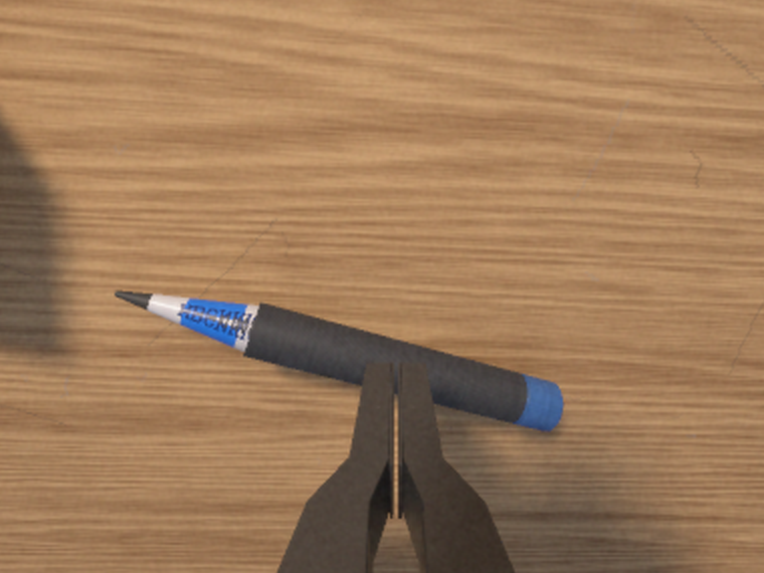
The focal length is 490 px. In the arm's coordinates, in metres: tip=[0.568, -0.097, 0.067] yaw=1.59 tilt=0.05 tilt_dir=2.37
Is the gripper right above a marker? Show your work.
Marker: pixel (354, 348)
Spot straight below the gripper: (391, 302)
Gap right in the picture ≈ -0.010 m
Gap up in the picture ≈ -0.007 m
Picture right, in the arm's axes = (cos(yaw), sin(yaw)) = (cos(1.59), sin(1.59)) = (-0.019, 1.000)
Picture up, in the arm's axes = (-sin(yaw), cos(yaw)) = (-1.000, -0.019)
Move = gap right · picture right + gap up · picture up = -0.010 · (-0.019, 1.000) + (-0.007) · (-1.000, -0.019) = (0.007, -0.010) m
New position = tip + move = (0.568, -0.097) + (0.007, -0.010) = (0.575, -0.107) m
Length of the move = √(0.007² + (-0.010)²) = 0.012 m
Lined up (within 0.02 m)? 0.012 < 0.02, so yes
